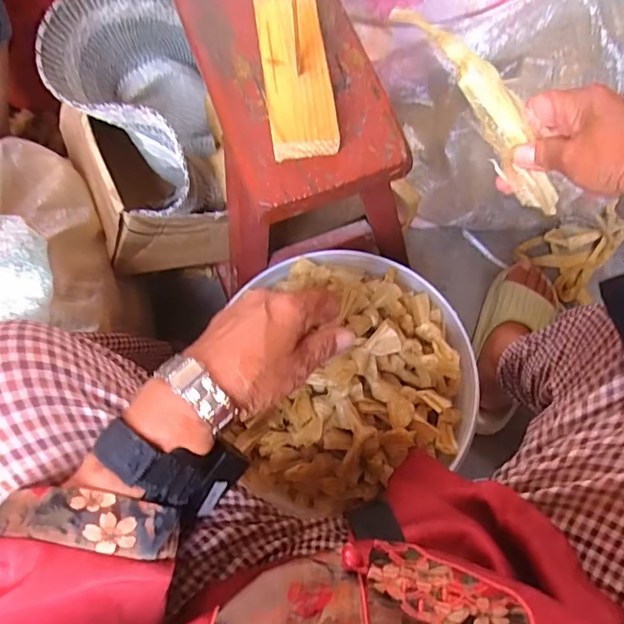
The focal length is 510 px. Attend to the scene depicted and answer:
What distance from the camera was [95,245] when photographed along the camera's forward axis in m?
0.512

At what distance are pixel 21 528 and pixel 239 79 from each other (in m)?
0.313

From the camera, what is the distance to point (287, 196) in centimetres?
34.5

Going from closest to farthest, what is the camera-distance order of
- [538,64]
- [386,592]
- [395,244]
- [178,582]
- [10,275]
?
[386,592] → [178,582] → [10,275] → [395,244] → [538,64]

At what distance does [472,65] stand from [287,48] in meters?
0.131

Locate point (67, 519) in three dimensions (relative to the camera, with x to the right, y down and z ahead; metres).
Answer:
(-0.120, 0.102, 0.251)

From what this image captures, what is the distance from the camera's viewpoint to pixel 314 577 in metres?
0.254

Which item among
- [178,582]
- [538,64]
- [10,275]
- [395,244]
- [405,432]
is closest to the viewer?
[178,582]

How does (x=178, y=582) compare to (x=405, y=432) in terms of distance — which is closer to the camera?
(x=178, y=582)

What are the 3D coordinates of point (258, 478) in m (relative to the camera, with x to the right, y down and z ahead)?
(-0.050, 0.155, 0.476)

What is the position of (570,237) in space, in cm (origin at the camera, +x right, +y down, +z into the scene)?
(38.1, -11.1, 75.3)

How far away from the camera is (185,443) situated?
10.56 inches

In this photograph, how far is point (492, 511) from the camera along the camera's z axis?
14.02 inches

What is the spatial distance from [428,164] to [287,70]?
1.435 ft

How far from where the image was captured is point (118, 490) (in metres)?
0.256

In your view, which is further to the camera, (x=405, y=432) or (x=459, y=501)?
(x=405, y=432)

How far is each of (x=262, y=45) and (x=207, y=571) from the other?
363mm

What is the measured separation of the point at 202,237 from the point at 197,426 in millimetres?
335

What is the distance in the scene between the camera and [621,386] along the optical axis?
0.342m

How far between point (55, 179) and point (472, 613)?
502mm

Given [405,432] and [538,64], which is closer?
[405,432]

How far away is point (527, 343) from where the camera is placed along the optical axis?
538 mm

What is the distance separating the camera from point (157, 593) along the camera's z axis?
27.1 cm
